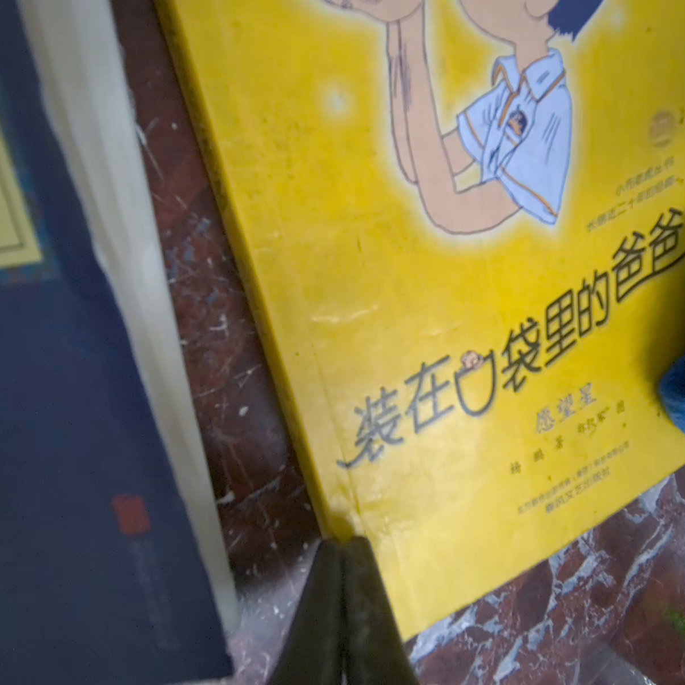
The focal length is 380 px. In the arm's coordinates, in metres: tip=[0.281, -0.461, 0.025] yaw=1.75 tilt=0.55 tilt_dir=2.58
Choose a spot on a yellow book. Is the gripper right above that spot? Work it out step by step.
Yellow book: at (389, 295)
Going straight down, the gripper lands at: (341, 552)
Offset right in the image ≈ 0.011 m
Offset up in the image ≈ 0.061 m
Image right, in the arm's axes = (cos(yaw), sin(yaw)) = (cos(1.75), sin(1.75)) = (-0.178, 0.984)
Image up, in the arm's axes = (-sin(yaw), cos(yaw)) = (-0.984, -0.178)
Move = offset right * image right + offset up * image up = 0.011 * (-0.178, 0.984) + 0.061 * (-0.984, -0.178) = (-0.062, 0.000) m
New position = tip + move = (0.281, -0.461) + (-0.062, 0.000) = (0.219, -0.461) m
Distance to move = sqrt((-0.062)^2 + 0.000^2) = 0.062 m
Lined up (within 0.02 m)? 0.062 >= 0.02, so no
